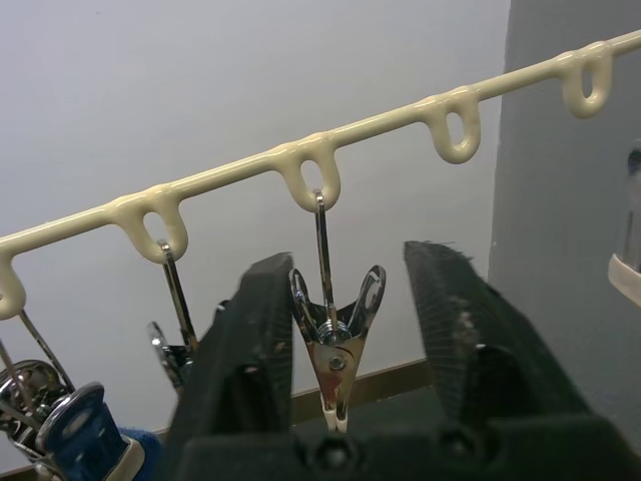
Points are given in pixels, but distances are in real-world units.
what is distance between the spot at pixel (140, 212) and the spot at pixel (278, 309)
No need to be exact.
About 8 centimetres.
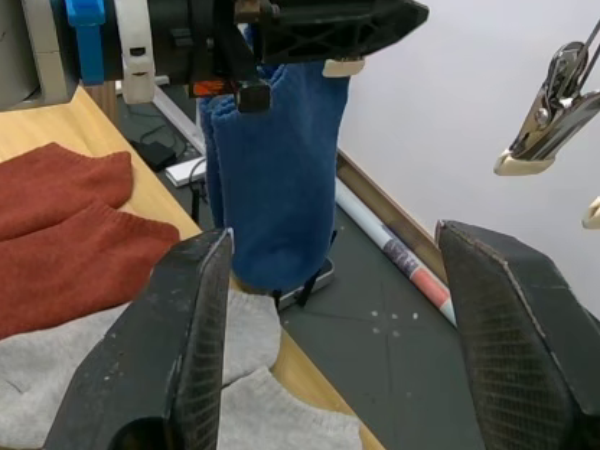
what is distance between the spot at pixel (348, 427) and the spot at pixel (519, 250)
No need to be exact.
About 29 centimetres.
